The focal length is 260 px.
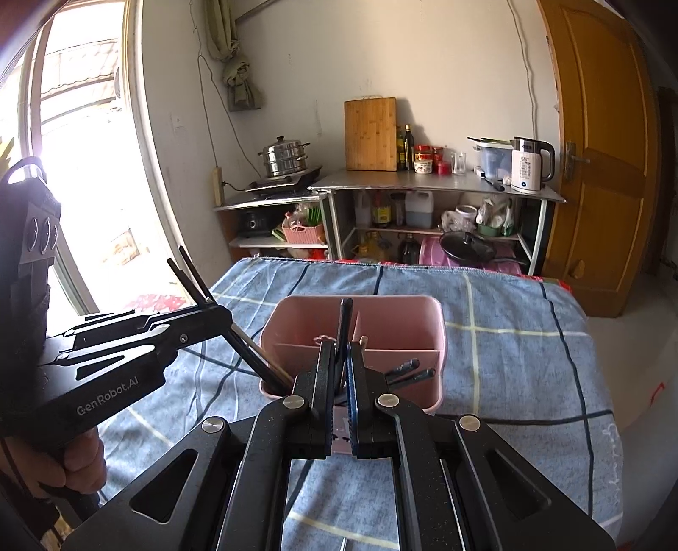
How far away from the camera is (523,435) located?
0.645ft

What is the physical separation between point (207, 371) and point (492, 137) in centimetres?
159.9

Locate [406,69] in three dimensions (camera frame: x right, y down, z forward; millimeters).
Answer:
(380, -1189, 1041)

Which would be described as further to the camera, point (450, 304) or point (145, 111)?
point (145, 111)

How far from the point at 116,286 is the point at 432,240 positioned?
11.252 ft

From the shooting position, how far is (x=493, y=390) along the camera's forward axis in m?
0.26

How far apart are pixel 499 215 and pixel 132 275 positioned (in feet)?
12.23

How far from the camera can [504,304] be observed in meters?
0.38

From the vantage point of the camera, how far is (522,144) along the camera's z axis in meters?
0.75

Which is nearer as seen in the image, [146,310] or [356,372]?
[356,372]

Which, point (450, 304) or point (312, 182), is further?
point (312, 182)

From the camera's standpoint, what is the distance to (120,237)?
284.1 cm

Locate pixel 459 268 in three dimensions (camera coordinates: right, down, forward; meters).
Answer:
(0.237, -0.032, 0.470)

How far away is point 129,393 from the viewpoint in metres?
0.07

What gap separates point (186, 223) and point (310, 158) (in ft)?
2.84

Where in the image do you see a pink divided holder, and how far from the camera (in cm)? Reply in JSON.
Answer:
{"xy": [437, 326], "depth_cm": 20.5}

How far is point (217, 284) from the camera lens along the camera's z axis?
57.5 centimetres

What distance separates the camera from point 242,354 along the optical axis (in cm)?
19.3

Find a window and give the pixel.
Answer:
(76, 148)
